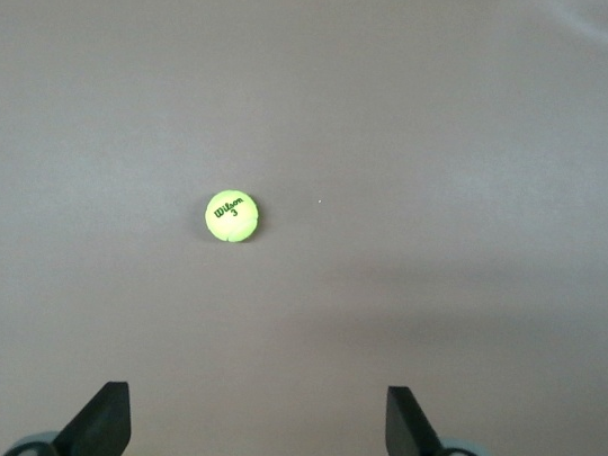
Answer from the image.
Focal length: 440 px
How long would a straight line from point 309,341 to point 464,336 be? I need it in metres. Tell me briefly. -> 0.226 m
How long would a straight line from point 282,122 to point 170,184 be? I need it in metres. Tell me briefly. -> Best guess: 0.178 m.
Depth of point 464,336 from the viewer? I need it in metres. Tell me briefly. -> About 0.635 m.
